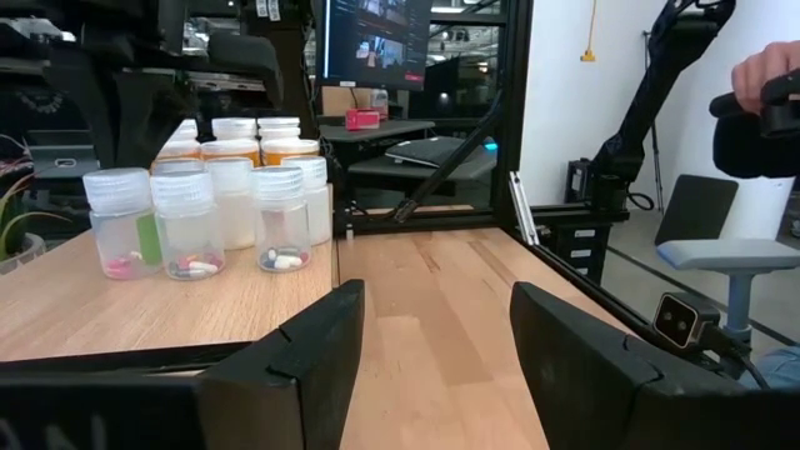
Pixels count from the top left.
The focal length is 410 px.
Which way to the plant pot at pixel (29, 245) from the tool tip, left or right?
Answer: left
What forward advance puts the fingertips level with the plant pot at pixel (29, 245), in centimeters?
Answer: 23.2 centimeters
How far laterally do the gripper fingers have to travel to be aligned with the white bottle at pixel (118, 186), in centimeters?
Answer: left: 16.8 centimeters
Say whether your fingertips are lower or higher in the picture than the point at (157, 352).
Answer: higher
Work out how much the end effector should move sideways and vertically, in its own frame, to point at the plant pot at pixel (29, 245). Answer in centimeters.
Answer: left: 34.4 centimeters; down: 8.0 centimeters
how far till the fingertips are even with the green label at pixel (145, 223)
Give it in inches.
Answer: 4.8 inches
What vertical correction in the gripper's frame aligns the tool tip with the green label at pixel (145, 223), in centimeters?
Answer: down: 2.1 centimeters
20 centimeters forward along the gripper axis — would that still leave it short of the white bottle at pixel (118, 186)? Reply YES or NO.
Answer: NO
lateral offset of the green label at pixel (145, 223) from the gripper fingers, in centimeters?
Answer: left: 16.0 centimeters
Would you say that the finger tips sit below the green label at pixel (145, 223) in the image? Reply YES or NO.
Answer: YES
